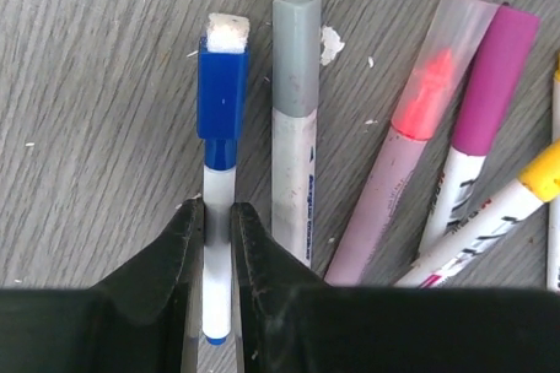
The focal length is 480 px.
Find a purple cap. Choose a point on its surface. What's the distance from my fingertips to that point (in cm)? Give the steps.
Where the fingertips would meet: at (217, 211), depth: about 14.9 cm
Purple cap: at (499, 61), depth: about 12.4 cm
Forward = object depth - fingertip depth = 12.4 - 14.9 = -2.5 cm
Right of the fingertips: about 7.4 cm
Down from the fingertips: about -4.2 cm
Distance = sqrt(forward^2 + right^2 + down^2) = sqrt((-2.5)^2 + 7.4^2 + (-4.2)^2) = 8.9 cm
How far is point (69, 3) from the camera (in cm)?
12.6
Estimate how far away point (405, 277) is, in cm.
15.2
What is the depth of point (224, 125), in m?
0.123
